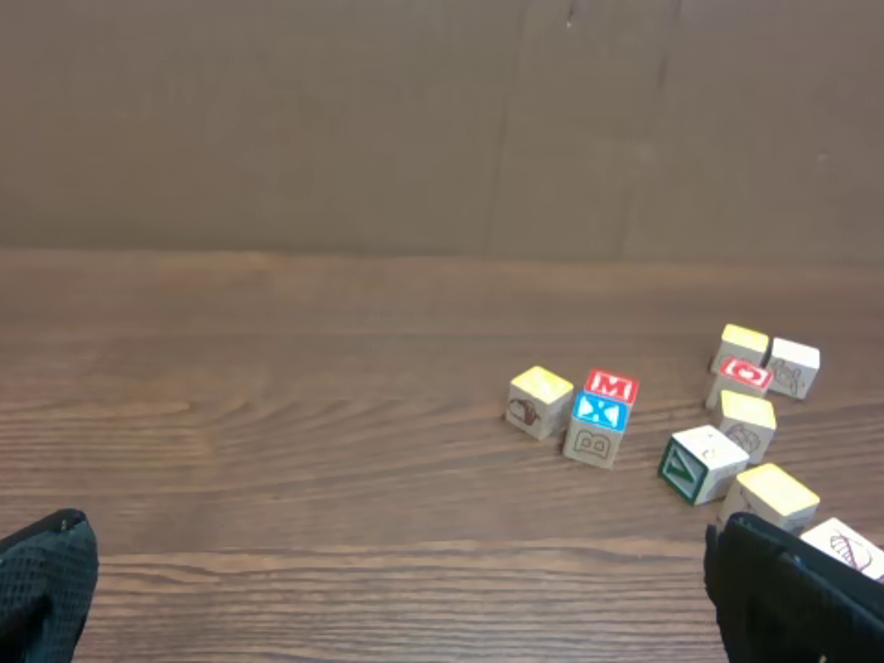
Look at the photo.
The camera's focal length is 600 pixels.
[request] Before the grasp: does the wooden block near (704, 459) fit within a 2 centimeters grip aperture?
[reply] No.
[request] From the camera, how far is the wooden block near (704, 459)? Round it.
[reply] Around 33 centimeters.
